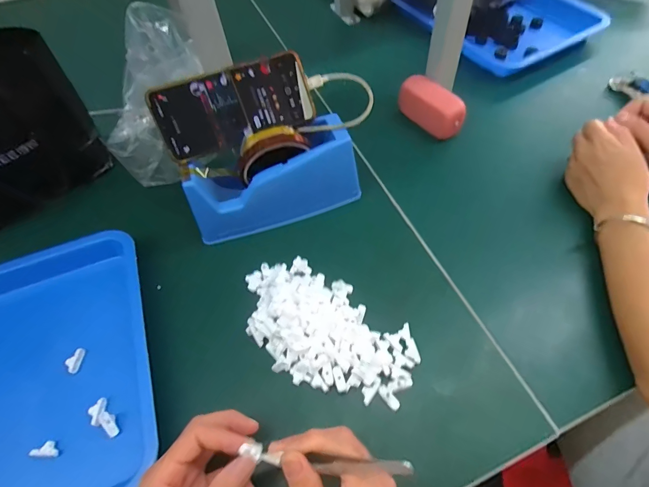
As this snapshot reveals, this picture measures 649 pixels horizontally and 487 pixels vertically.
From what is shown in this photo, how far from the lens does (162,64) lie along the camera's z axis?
21.36 inches

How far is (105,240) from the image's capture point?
439 mm

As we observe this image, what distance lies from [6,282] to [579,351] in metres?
0.615

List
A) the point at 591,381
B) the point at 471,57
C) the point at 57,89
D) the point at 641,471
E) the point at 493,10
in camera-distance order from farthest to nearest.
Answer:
the point at 493,10, the point at 471,57, the point at 57,89, the point at 641,471, the point at 591,381

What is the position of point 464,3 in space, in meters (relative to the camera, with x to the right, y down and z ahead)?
(0.172, -0.293, 0.450)

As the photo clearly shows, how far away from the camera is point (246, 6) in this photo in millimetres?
817

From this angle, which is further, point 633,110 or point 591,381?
point 633,110

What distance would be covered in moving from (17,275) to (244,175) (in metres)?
0.282

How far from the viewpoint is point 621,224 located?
36.8cm

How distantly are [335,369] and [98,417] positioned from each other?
217 mm

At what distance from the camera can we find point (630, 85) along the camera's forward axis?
555 mm

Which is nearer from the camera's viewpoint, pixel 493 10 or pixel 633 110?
pixel 633 110

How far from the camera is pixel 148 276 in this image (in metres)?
0.427

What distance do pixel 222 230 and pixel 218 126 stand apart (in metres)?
0.118

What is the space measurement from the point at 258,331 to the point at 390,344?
0.436 ft

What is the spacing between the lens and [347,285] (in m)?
0.411

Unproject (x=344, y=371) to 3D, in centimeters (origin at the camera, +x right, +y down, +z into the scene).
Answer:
(1.9, 12.1, 35.2)

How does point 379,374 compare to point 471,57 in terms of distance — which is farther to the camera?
point 471,57

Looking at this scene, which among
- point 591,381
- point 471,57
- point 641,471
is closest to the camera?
point 591,381

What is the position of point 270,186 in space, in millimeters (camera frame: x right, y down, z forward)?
(-60, -63, 420)

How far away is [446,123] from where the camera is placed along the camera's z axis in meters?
0.510

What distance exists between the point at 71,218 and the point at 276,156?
32.7 cm

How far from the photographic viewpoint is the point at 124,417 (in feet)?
1.164
